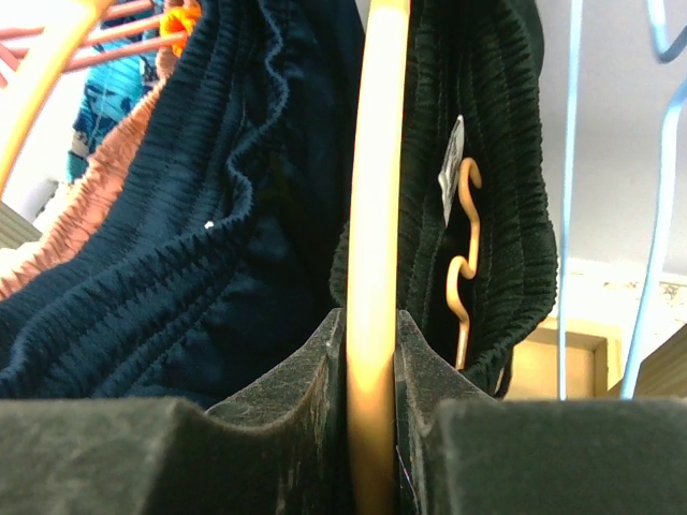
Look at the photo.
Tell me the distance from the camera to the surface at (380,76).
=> 129 millimetres
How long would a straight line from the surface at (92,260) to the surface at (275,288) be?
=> 81 millimetres
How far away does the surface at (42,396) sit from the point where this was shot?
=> 148 millimetres
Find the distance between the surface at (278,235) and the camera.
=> 235 millimetres
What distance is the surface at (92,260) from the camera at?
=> 190 millimetres
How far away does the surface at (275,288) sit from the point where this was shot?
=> 240 millimetres
